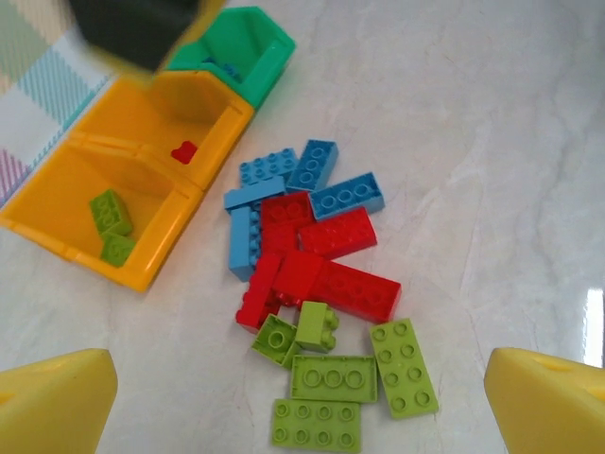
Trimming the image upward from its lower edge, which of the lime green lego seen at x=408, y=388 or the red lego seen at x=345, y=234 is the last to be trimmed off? the red lego
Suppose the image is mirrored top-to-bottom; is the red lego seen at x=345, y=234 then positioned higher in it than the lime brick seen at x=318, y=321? no
